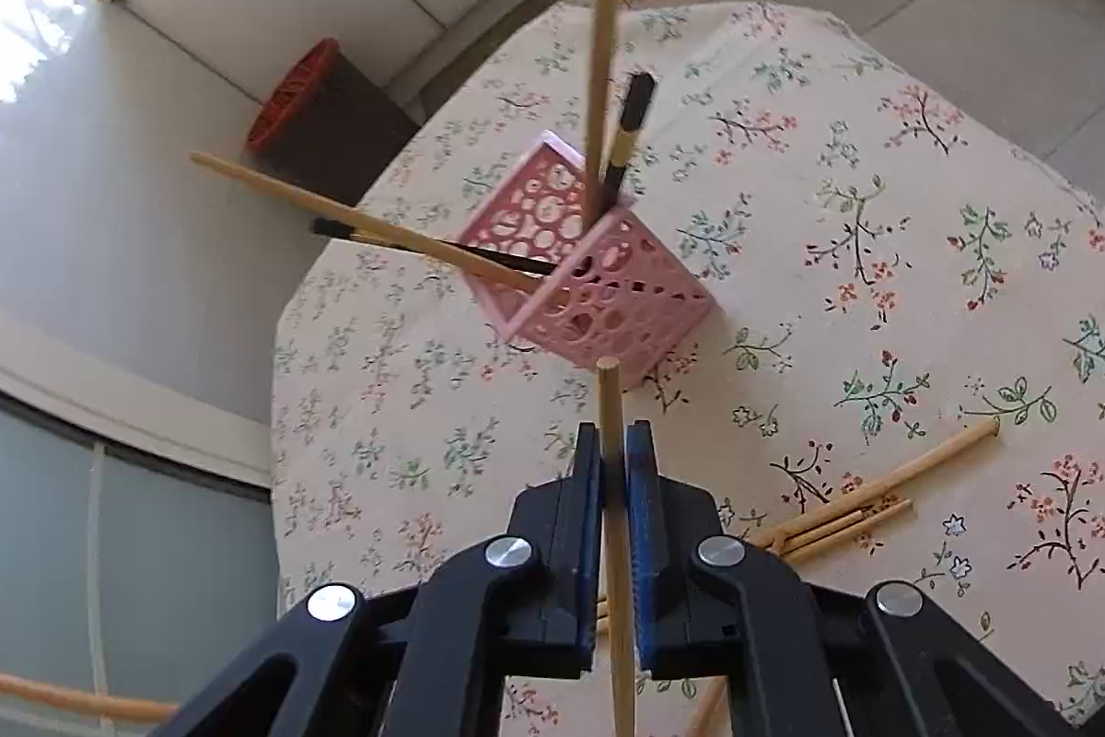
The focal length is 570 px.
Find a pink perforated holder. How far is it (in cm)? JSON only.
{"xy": [622, 298], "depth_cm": 25.4}
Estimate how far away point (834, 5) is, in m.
0.680
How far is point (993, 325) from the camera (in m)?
0.215
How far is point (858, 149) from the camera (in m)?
0.287
